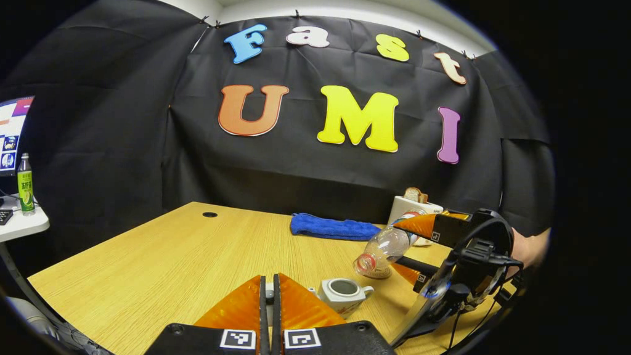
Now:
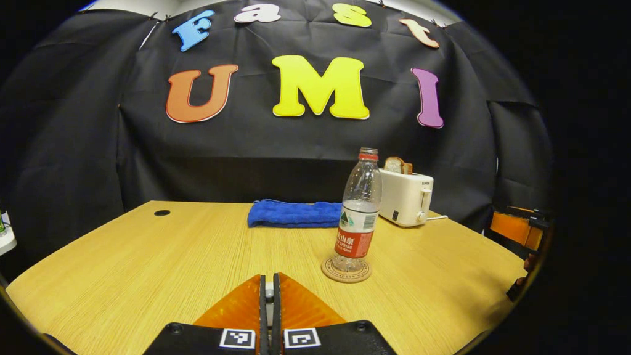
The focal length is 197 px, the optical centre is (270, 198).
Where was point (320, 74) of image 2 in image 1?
[361, 107]
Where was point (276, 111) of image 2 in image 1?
[320, 136]
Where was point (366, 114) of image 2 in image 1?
[395, 148]
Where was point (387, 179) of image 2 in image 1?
[405, 206]
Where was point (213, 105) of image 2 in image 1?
[264, 123]
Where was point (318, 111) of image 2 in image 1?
[355, 141]
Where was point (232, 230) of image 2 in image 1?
[279, 236]
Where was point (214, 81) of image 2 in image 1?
[266, 100]
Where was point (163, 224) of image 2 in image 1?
[213, 224]
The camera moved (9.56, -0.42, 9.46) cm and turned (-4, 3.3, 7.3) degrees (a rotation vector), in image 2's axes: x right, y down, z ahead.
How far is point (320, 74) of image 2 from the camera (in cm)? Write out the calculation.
Same point in image 1: (361, 107)
Lens distortion: too large to triangulate
Depth: about 57.4 cm
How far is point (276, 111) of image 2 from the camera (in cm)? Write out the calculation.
Same point in image 1: (320, 136)
Lens distortion: too large to triangulate
Depth: about 62.5 cm
